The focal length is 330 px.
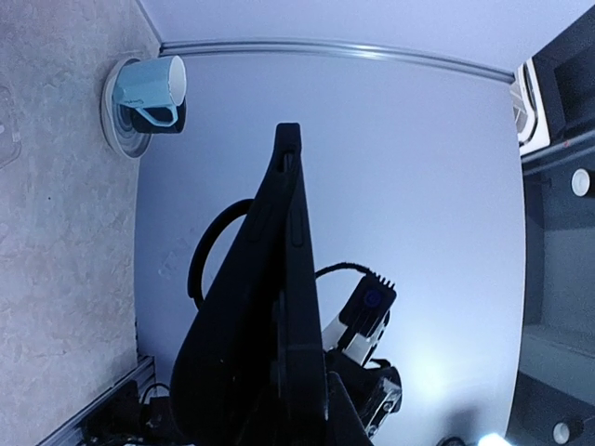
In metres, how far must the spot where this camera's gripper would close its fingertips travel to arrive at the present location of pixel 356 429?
0.034

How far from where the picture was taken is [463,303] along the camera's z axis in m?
0.701

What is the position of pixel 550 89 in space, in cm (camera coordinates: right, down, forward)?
(194.5, -103.6, 186.1)

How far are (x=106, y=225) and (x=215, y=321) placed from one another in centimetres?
50.3

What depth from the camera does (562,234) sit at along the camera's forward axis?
2344 mm

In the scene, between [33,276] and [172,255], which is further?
[172,255]

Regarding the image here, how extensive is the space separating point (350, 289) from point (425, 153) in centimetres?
35.7

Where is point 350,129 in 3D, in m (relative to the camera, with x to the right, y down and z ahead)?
(0.118, -0.212, 0.715)

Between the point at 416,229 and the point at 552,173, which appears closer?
the point at 416,229

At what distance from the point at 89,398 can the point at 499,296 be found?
2.917ft

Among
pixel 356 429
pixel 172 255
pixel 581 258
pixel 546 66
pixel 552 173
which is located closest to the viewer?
pixel 356 429

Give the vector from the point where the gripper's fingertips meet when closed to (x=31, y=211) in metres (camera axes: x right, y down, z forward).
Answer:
(-0.309, -0.065, 0.196)

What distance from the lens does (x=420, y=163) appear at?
71.8cm

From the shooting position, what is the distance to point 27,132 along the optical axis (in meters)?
0.271

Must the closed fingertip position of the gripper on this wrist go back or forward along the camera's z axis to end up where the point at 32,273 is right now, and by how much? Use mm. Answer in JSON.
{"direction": "forward", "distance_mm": 196}

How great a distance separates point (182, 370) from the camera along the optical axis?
6.6cm

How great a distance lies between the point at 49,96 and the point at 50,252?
195 millimetres

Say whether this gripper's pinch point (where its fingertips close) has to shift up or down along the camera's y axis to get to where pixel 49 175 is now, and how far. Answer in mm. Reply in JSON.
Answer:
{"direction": "up", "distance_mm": 111}

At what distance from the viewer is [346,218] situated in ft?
2.297

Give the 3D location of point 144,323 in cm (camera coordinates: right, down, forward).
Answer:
(-34.6, 22.5, 66.0)

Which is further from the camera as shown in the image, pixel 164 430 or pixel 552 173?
pixel 552 173

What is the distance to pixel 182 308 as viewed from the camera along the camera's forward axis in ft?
2.196

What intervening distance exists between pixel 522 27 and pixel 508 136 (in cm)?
30.0

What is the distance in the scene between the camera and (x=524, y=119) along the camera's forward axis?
200.8cm

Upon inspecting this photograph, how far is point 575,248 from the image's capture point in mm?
2178

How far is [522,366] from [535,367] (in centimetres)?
18.5

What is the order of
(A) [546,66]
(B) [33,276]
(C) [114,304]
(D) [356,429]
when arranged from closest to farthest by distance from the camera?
(D) [356,429] < (B) [33,276] < (C) [114,304] < (A) [546,66]
